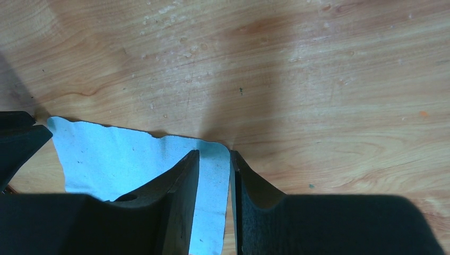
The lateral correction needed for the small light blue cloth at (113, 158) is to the left.
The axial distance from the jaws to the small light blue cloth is 1 cm.
